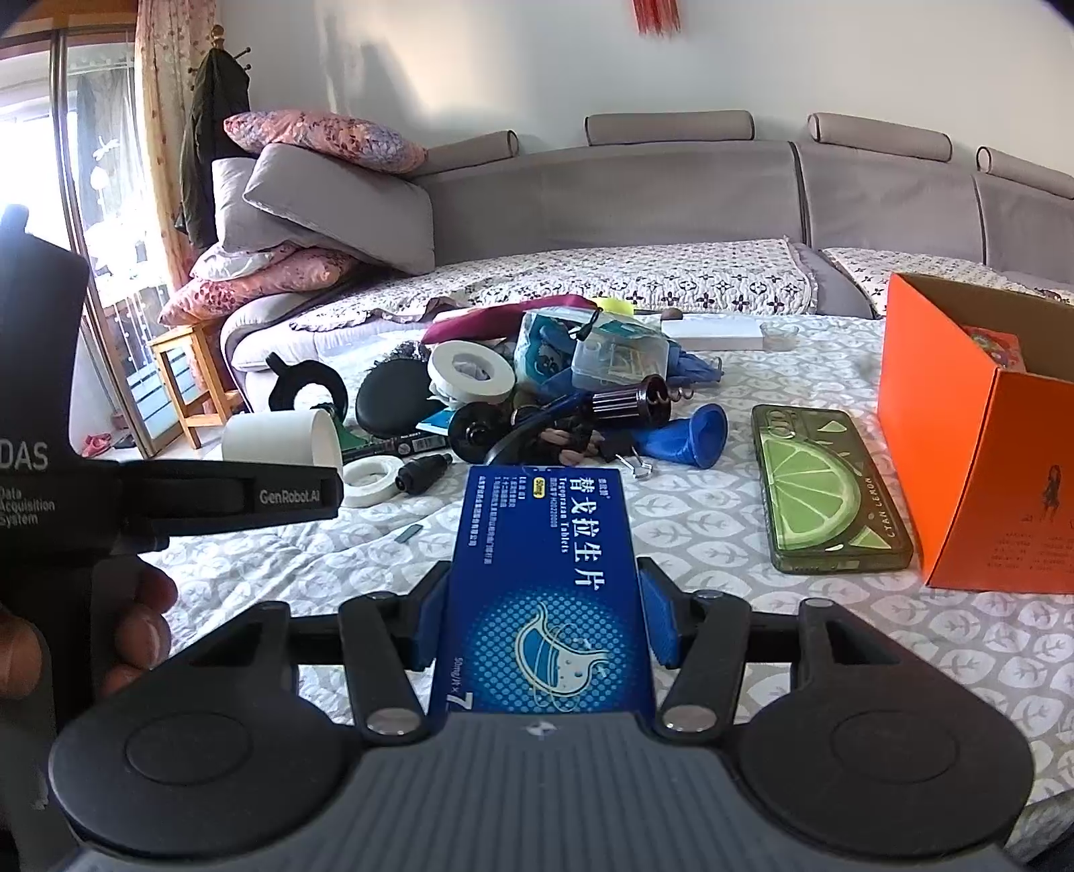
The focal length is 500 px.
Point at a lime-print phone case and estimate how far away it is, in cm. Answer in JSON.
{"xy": [826, 490], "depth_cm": 19.7}
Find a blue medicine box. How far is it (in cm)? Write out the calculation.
Pixel: (544, 591)
Endpoints: (449, 588), (639, 592)
Span in pixels = sqrt((639 - 449)^2 + (592 - 588)^2) = 190 px
Physical span ≈ 4.0 cm
Depth = focal length * physical span / span in pixels = 500 * 4.0 / 190 = 10.5 cm
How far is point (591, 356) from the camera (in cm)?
28.0
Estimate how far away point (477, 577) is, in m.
0.10
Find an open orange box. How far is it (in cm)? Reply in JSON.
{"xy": [974, 437], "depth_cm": 11.7}
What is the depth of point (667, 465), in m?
0.24
